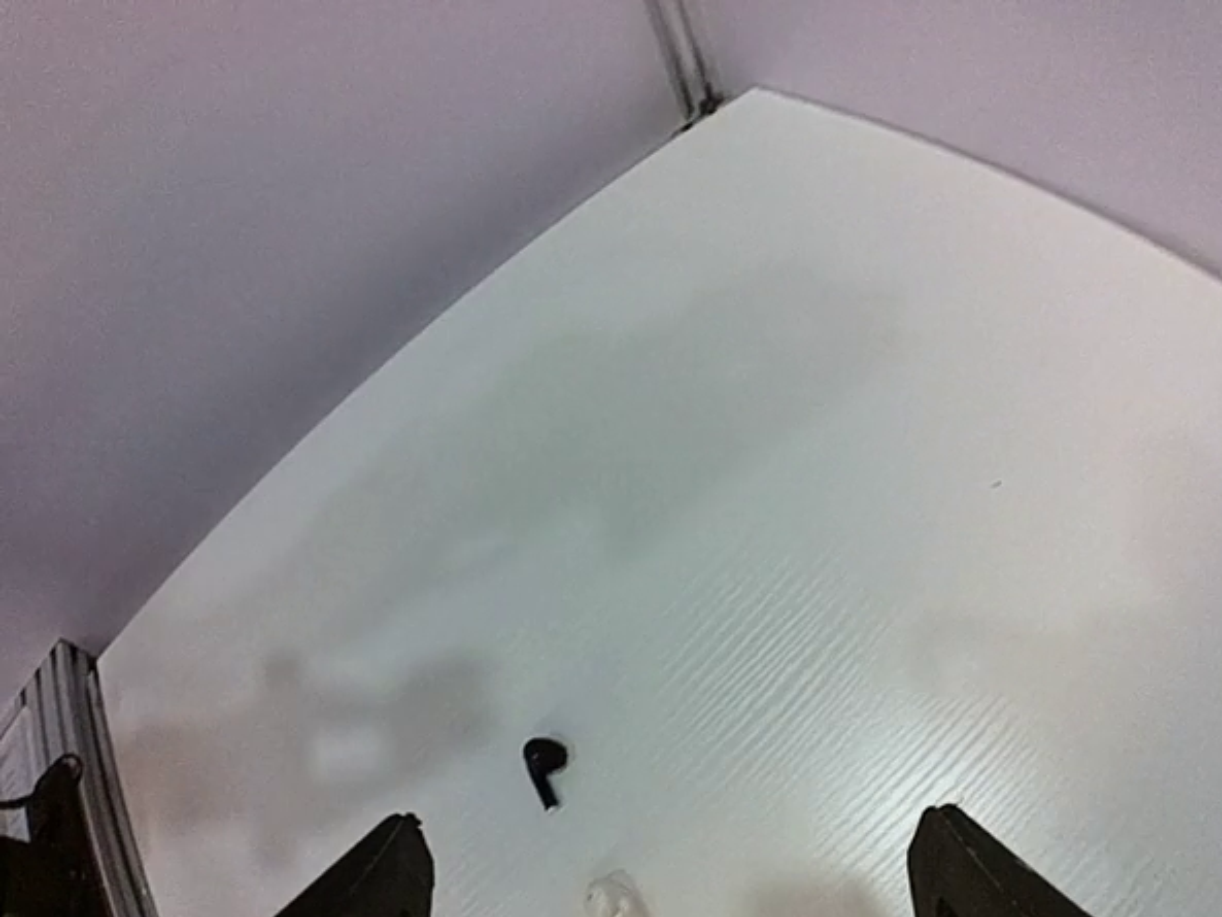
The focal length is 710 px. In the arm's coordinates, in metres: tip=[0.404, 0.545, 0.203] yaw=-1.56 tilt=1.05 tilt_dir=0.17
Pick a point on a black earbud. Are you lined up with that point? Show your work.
Black earbud: pixel (542, 753)
Spot straight below the gripper: (799, 885)
Gap right in the picture ≈ -0.104 m
Gap up in the picture ≈ 0.060 m
Picture right, in the arm's axes = (cos(yaw), sin(yaw)) = (cos(-1.56), sin(-1.56)) = (0.011, -1.000)
Picture up, in the arm's axes = (-sin(yaw), cos(yaw)) = (1.000, 0.011)
Move = gap right · picture right + gap up · picture up = -0.104 · (0.011, -1.000) + 0.060 · (1.000, 0.011) = (0.059, 0.105) m
Target = tip + move = (0.404, 0.545) + (0.059, 0.105) = (0.463, 0.650) m
Distance to move = √(0.059² + 0.105²) = 0.120 m
Lined up (within 0.02 m)? 0.120 ≥ 0.02, so no
